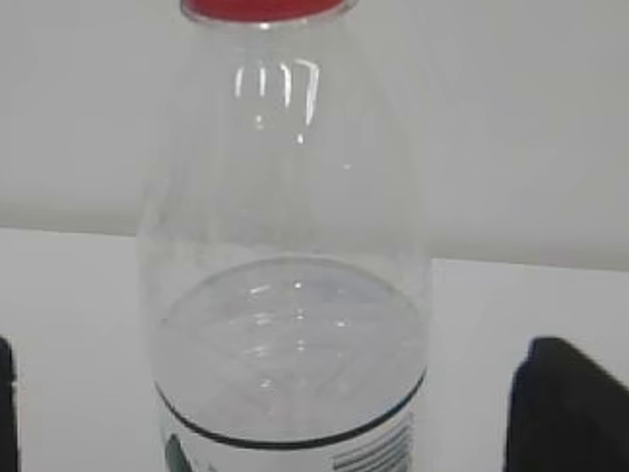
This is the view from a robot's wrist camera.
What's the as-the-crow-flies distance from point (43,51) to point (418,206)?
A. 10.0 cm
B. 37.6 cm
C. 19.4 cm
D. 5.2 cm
C

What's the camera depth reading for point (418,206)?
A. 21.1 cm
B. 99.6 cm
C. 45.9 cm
C

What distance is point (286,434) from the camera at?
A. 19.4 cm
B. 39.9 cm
A

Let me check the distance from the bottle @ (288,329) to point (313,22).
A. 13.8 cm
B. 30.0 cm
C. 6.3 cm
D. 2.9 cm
C

